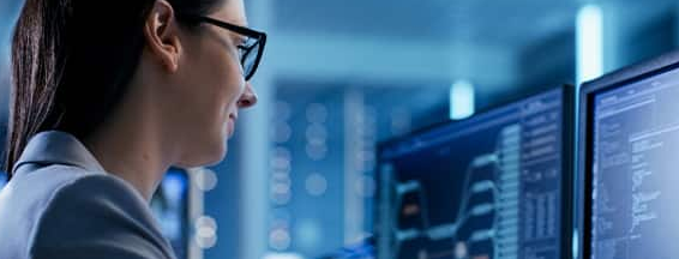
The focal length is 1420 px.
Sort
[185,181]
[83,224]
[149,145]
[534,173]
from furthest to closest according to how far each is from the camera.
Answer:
[185,181]
[534,173]
[149,145]
[83,224]

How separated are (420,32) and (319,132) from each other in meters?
0.55

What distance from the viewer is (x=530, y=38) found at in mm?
5549

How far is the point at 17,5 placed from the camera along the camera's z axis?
16.4 ft

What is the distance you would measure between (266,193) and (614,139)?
2.81 meters

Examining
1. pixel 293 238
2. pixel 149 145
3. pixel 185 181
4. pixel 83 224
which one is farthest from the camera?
pixel 293 238

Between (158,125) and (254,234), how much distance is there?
9.77ft

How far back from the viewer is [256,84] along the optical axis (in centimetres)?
418

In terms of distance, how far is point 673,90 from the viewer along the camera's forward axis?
1301mm

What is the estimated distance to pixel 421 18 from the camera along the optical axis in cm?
535

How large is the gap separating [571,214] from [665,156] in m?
0.24

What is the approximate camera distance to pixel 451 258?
174 cm

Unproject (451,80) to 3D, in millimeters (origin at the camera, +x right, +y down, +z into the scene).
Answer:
(446, -193, 5629)

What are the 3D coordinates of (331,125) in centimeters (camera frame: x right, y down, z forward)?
(-3, -2, 559)

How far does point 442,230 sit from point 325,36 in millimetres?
3687

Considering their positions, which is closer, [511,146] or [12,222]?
[12,222]

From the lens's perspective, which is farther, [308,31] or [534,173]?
[308,31]

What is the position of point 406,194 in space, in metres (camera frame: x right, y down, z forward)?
(0.09, 0.09, 1.89)

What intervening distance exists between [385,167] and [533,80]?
3700 millimetres

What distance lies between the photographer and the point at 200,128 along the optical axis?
116cm

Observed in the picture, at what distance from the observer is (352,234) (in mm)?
5487

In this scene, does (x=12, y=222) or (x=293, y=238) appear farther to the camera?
(x=293, y=238)

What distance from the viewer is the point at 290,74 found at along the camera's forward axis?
17.9 feet
